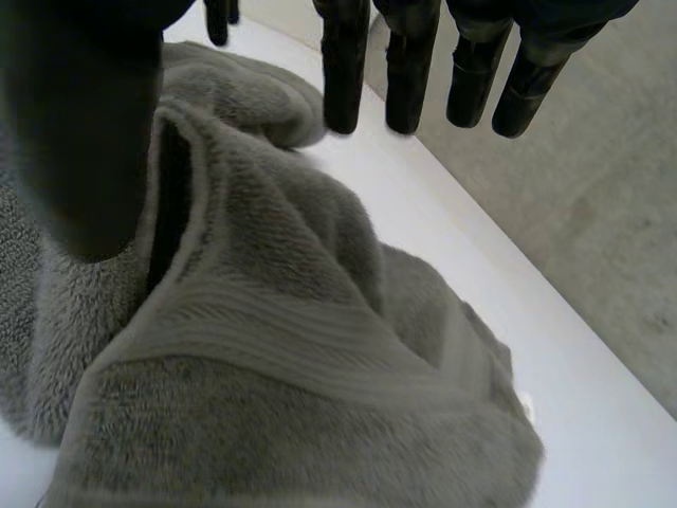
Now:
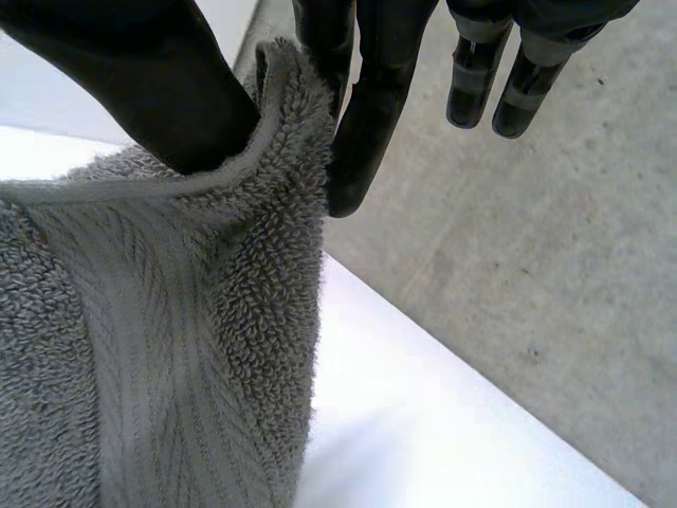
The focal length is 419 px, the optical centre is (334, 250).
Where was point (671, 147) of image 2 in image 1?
out of view
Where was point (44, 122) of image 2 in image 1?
out of view
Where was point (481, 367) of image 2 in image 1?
[595, 324]
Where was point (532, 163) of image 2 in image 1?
out of view
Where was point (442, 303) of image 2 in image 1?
[570, 251]
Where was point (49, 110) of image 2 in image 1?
out of view
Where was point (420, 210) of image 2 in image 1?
[573, 152]
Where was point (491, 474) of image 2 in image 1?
[596, 411]
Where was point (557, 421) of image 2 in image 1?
[669, 396]
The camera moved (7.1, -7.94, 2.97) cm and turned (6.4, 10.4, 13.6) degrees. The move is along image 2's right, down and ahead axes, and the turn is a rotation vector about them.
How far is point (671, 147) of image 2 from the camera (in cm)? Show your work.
In image 1: out of view, so can't triangulate
Depth ~ 49.9 cm
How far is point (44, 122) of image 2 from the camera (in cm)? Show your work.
In image 1: out of view, so can't triangulate
Depth ~ 66.6 cm
